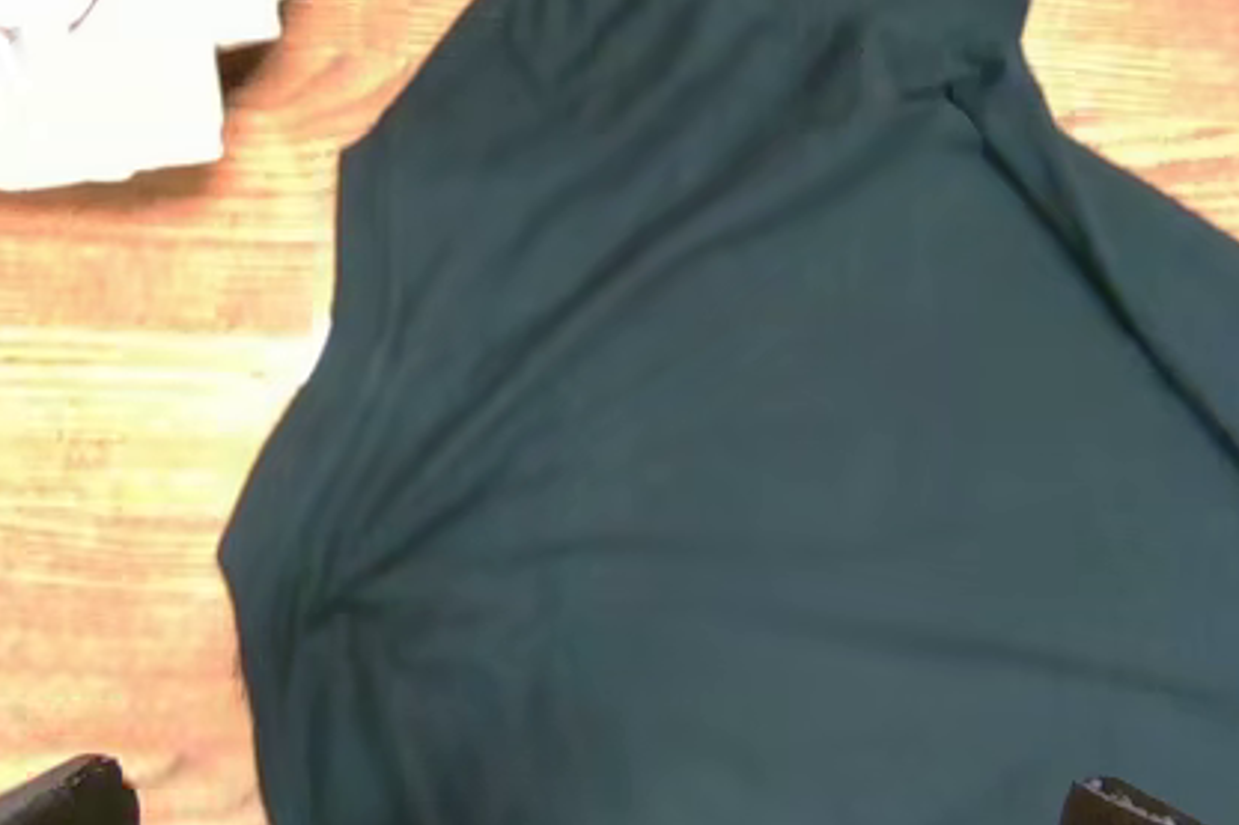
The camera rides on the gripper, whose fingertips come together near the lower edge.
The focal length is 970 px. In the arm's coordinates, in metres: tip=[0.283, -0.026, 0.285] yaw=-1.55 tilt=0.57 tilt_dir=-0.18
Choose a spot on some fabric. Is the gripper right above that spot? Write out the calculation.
Fabric: at (841, 469)
Going straight down, the gripper lands at: (500, 629)
Offset right in the picture ~ 0.141 m
Offset up in the picture ~ 0.067 m
Picture right, in the arm's axes = (cos(yaw), sin(yaw)) = (cos(-1.55), sin(-1.55)) = (0.021, -1.000)
Picture up, in the arm's axes = (-sin(yaw), cos(yaw)) = (1.000, 0.021)
Move = offset right * picture right + offset up * picture up = 0.141 * (0.021, -1.000) + 0.067 * (1.000, 0.021) = (0.070, -0.140) m
Goal = tip + move = (0.283, -0.026) + (0.070, -0.140) = (0.353, -0.166) m
Distance to move = sqrt(0.070**2 + (-0.140)**2) = 0.157 m
Lined up (within 0.02 m)? 0.157 >= 0.02, so no
